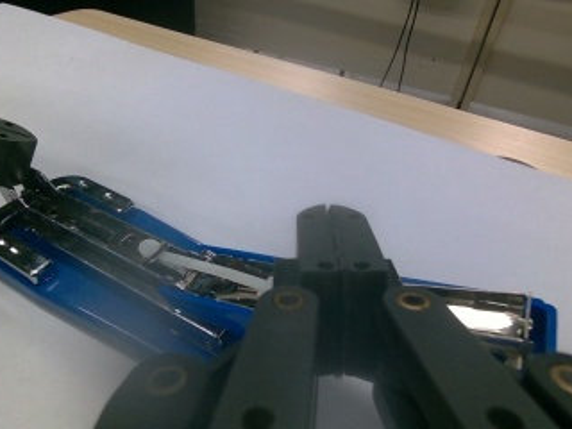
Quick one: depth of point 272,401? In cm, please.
approx. 4.7 cm
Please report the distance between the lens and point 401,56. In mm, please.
approx. 1286 mm
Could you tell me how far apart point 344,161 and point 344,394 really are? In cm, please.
approx. 14.5 cm
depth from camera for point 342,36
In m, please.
approx. 1.328 m
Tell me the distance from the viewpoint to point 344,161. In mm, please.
approx. 243 mm
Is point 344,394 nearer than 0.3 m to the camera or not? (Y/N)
Y
